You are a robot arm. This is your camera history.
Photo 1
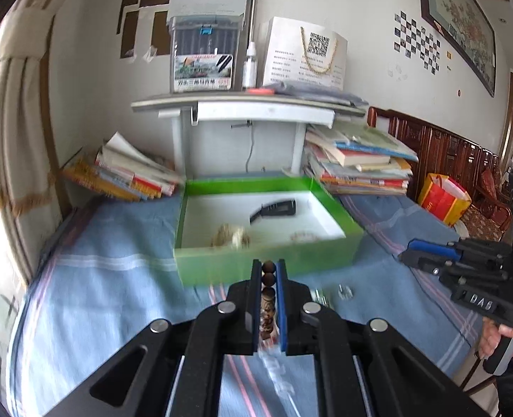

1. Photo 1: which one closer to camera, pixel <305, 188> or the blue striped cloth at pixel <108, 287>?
The blue striped cloth at pixel <108, 287>
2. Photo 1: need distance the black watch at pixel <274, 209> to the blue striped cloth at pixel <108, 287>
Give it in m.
About 0.349 m
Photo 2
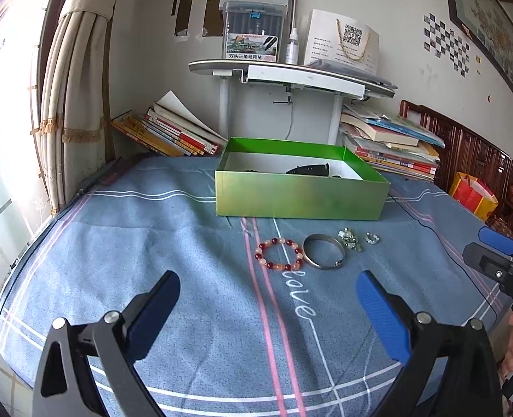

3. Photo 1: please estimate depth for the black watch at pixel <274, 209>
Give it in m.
About 0.450 m
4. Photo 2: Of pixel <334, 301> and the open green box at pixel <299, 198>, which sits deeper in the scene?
The open green box at pixel <299, 198>
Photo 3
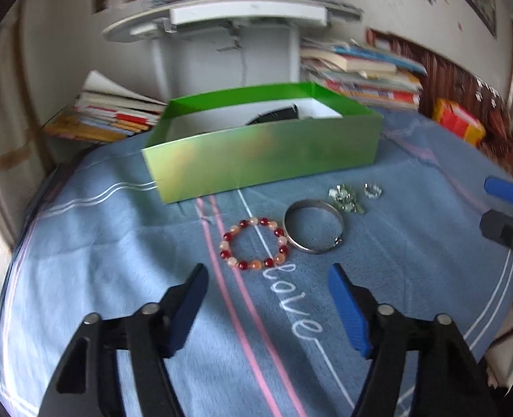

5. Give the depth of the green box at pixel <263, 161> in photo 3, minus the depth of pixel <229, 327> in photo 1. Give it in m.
0.153 m
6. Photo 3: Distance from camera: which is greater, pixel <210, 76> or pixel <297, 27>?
Pixel <210, 76>
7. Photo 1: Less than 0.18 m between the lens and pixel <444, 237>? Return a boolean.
False
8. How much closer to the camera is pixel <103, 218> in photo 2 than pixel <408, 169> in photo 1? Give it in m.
0.241 m
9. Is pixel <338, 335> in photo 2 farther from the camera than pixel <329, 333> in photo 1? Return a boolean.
True
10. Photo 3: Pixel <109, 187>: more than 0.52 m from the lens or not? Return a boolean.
False
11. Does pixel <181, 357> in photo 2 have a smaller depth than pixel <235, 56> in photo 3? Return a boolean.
True
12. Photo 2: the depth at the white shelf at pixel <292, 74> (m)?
About 0.349 m
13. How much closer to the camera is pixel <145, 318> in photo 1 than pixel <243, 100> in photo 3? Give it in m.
0.127 m
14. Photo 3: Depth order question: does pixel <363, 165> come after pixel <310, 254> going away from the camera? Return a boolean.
True
